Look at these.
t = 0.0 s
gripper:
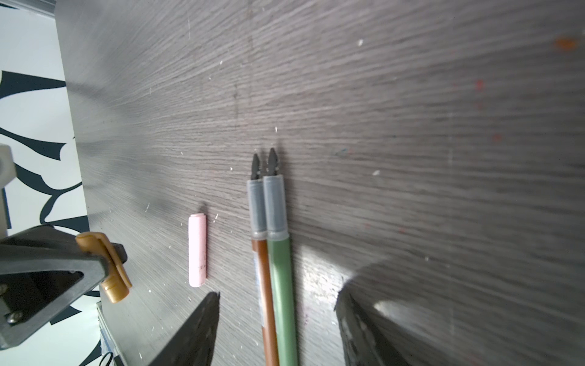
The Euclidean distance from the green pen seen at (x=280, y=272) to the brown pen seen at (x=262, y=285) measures 15 mm.
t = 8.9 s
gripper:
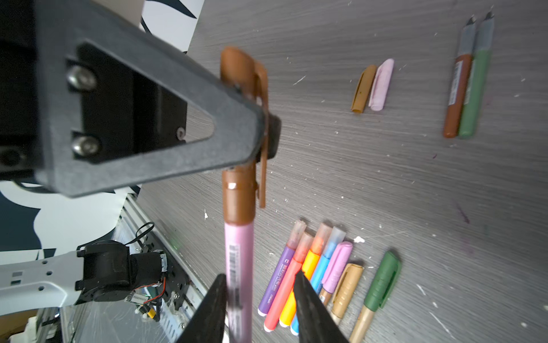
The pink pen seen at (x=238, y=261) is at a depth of 76 mm.
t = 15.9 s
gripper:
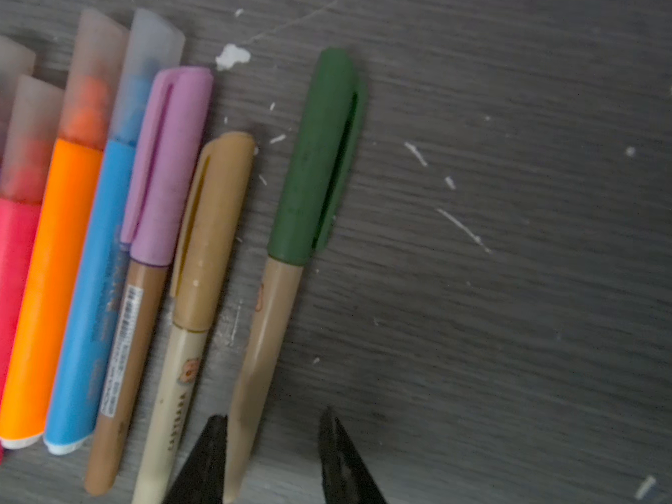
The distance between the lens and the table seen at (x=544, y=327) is 120 mm.
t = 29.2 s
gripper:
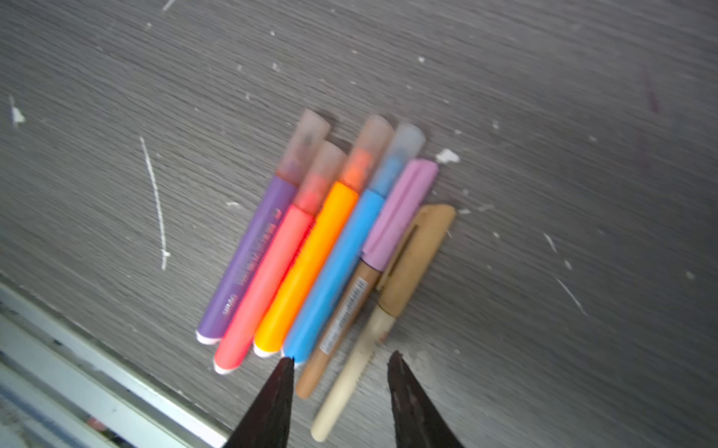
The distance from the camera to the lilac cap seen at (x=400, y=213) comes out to 124 mm.
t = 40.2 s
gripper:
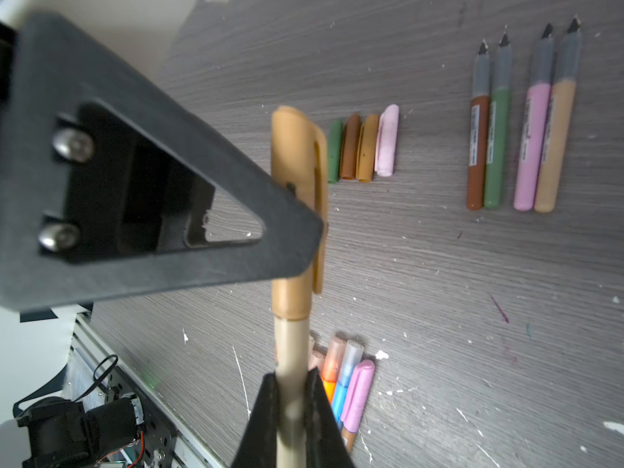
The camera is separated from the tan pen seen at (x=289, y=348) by 76 mm.
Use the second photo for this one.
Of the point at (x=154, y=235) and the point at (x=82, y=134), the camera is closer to the point at (x=82, y=134).
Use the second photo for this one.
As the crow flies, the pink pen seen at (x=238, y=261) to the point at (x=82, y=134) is 72 mm.
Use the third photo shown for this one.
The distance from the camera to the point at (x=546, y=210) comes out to 116 mm.
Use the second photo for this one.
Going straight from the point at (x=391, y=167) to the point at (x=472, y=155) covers 66 mm.
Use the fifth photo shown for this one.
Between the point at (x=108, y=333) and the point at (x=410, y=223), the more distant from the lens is the point at (x=108, y=333).
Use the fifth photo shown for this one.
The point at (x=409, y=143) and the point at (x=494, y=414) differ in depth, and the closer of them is the point at (x=494, y=414).
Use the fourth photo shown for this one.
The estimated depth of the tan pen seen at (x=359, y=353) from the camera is 130 mm.
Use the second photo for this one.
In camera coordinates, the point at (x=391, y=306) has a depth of 196 mm.
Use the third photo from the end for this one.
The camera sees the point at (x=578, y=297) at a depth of 120 mm.
